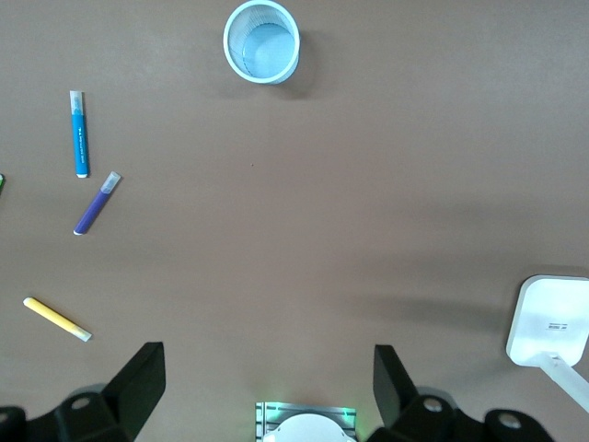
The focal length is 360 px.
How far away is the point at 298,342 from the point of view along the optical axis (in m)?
0.650

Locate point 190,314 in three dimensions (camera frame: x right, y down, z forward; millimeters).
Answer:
(-194, 167, 647)

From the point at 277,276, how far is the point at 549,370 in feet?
1.552

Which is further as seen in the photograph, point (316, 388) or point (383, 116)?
point (316, 388)

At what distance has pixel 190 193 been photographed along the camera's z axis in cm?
57.9

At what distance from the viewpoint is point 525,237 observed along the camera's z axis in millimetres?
566

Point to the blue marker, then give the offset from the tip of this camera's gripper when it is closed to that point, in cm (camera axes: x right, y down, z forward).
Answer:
[79, 133], offset (-32.8, -19.9, 38.7)

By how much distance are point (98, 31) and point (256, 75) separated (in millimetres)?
239

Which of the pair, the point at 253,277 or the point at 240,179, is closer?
the point at 240,179

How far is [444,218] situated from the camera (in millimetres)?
565

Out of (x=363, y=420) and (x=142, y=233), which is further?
(x=363, y=420)

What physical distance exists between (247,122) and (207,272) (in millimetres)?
264

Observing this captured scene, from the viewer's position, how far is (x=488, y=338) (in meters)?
0.624

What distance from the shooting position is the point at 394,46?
1.632 feet

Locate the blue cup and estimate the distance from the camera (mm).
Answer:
(262,42), 502 mm

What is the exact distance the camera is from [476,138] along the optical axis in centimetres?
52.7

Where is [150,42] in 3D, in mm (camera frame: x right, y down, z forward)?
(-214, -262, 515)

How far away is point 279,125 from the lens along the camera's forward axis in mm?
539

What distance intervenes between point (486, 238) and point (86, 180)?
2.166 ft
